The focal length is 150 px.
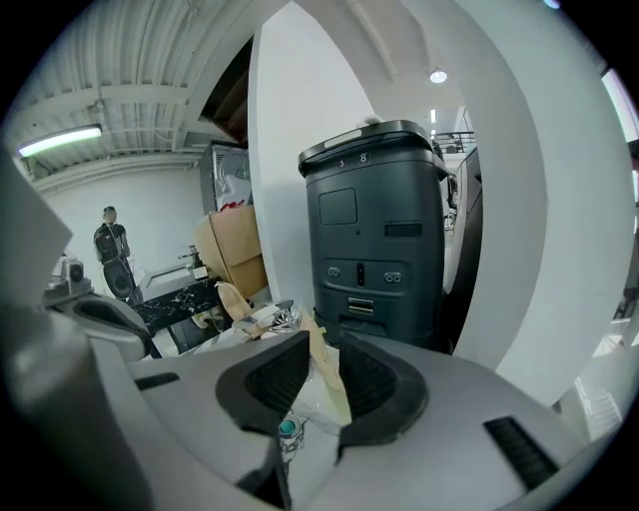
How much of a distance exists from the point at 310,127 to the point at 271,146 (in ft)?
1.34

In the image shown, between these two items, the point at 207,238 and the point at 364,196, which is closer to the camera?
the point at 364,196

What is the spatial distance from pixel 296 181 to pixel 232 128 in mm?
1864

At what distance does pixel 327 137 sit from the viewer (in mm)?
993

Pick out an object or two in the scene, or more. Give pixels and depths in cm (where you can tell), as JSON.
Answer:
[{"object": "person", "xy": [112, 255]}, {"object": "teal drain", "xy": [288, 429]}, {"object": "tall dark grey machine", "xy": [384, 230], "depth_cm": 45.8}]

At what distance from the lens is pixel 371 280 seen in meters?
0.52

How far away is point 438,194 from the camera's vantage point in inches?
15.52

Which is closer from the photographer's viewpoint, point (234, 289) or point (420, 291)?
point (234, 289)

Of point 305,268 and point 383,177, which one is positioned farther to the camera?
point 305,268

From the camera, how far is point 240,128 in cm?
156.1

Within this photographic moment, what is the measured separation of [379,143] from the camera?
39.2cm

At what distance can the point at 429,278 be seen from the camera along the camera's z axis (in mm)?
432

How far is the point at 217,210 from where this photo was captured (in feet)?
3.92

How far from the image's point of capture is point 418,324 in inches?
18.60

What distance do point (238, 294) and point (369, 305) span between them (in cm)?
46.0

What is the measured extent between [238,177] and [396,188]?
4.924 ft

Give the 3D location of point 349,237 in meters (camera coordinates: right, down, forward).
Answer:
(0.101, -0.064, 0.527)

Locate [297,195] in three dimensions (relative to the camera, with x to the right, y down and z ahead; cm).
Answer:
(-13.6, -33.3, 79.8)
